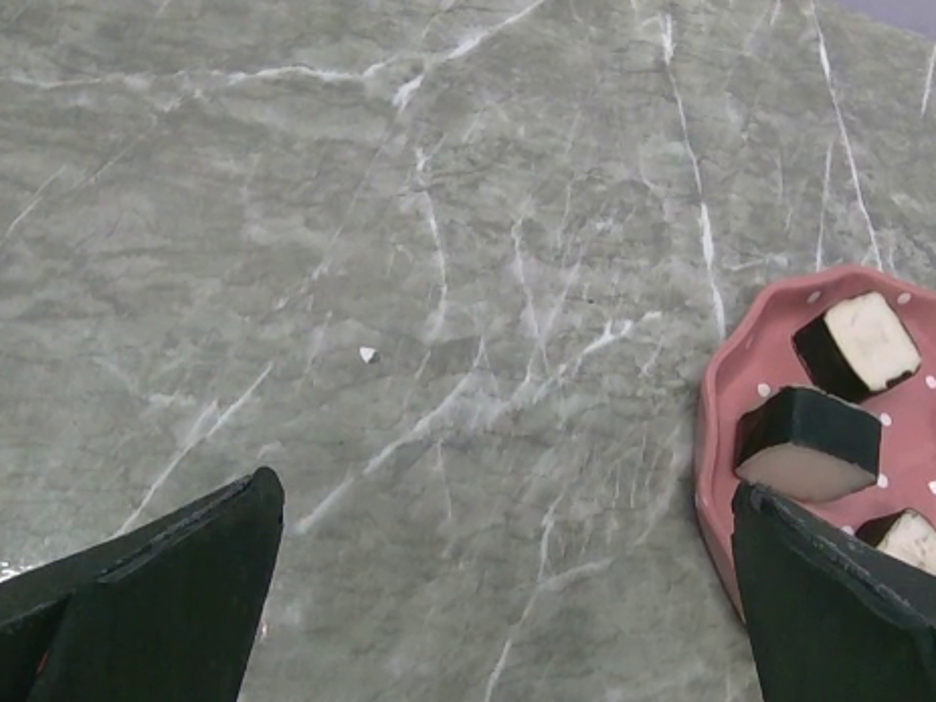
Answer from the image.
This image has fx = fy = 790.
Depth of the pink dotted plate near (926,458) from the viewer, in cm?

34.2 centimetres

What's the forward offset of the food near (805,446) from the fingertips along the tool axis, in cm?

8.1 centimetres

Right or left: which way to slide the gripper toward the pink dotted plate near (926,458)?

right

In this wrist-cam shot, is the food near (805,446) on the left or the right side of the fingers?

right

